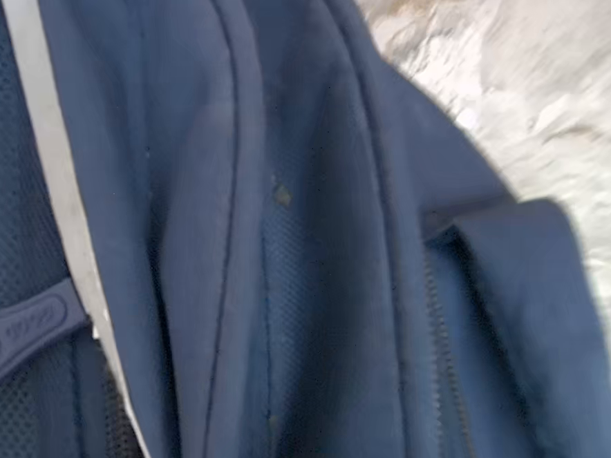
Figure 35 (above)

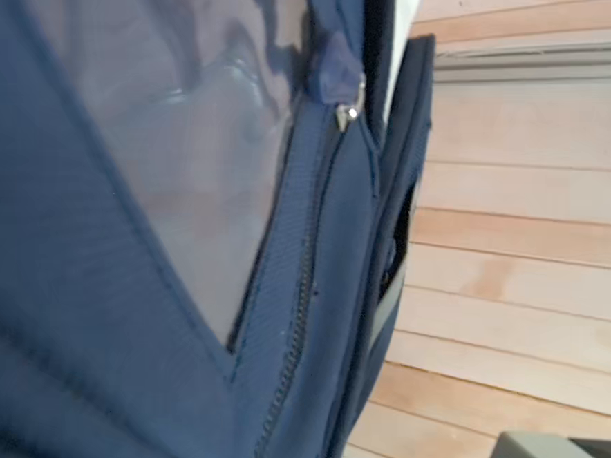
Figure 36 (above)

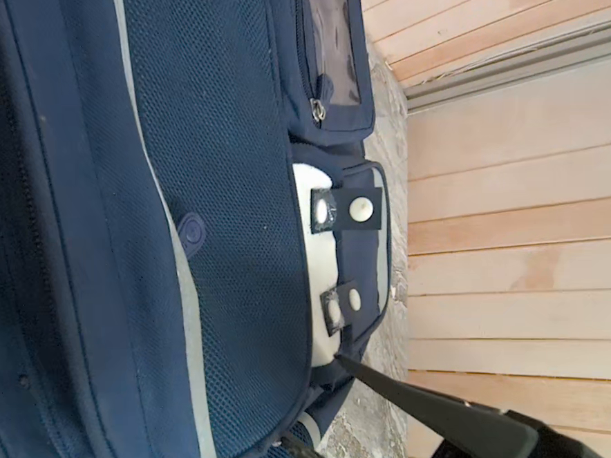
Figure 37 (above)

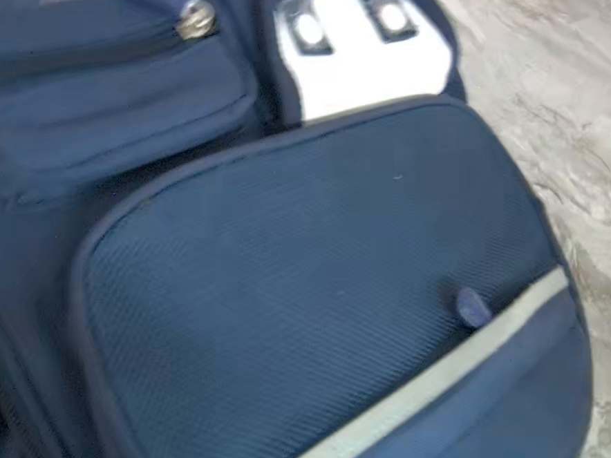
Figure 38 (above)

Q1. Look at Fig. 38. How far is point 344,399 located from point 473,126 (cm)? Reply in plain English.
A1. distance from point 344,399 to point 473,126 is roughly 16.7 cm

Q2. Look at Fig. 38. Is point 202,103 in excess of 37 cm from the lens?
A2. no

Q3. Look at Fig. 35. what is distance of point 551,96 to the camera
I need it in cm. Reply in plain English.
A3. Looking through the camera, point 551,96 is about 19.2 cm away.

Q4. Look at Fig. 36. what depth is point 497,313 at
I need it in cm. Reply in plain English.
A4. The photo places point 497,313 at a depth of 77.0 cm.

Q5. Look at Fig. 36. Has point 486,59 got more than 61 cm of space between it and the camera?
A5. yes

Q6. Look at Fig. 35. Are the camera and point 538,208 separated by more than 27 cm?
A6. no

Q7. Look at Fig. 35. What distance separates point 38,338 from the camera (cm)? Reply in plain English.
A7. From the lens, point 38,338 is about 8.5 cm away.

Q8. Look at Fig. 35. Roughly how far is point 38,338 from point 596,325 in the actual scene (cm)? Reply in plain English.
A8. A straight line from point 38,338 to point 596,325 would be 13.2 cm long.

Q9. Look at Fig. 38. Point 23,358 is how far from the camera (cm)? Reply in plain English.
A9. Seen from the camera, point 23,358 lies at a depth of 12.2 cm.

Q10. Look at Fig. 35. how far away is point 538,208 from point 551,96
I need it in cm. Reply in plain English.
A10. Taking depth into account, point 551,96 and point 538,208 are 7.1 cm apart.

